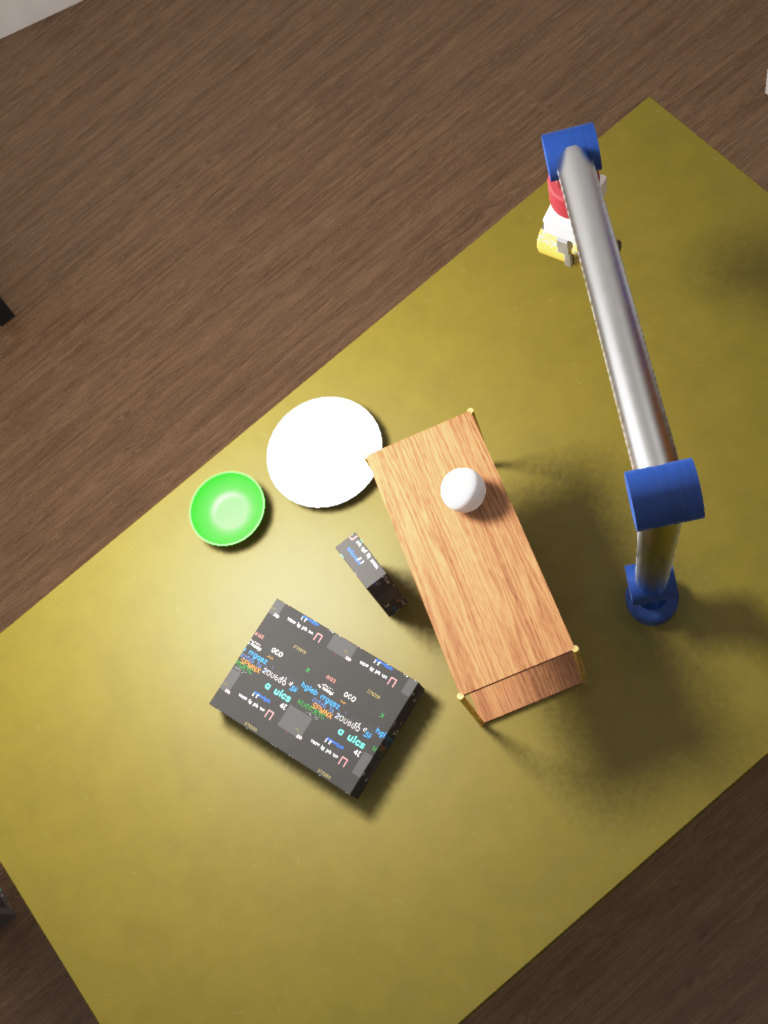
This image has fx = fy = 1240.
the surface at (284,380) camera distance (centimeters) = 329
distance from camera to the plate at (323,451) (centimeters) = 222
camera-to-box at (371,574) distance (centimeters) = 194
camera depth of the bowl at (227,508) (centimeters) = 222
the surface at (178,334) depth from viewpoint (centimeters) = 341
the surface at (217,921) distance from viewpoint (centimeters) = 198
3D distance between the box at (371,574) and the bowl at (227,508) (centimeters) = 40
